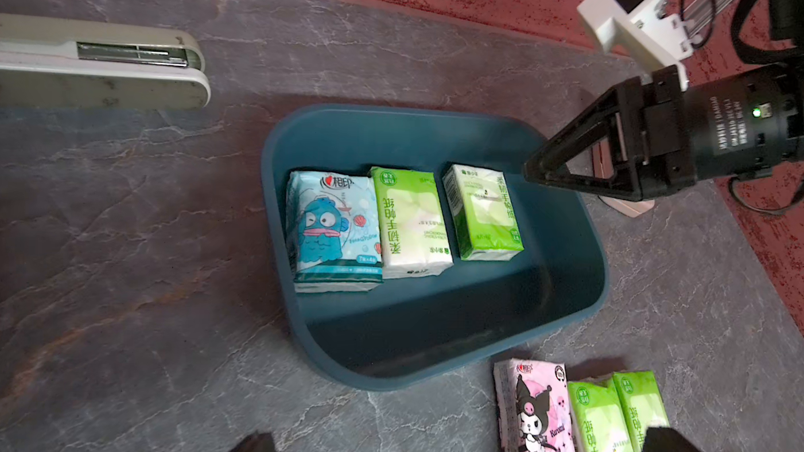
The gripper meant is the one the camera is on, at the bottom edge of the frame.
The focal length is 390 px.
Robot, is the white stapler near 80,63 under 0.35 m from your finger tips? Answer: Yes
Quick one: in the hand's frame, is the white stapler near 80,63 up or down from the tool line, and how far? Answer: 0.069 m up
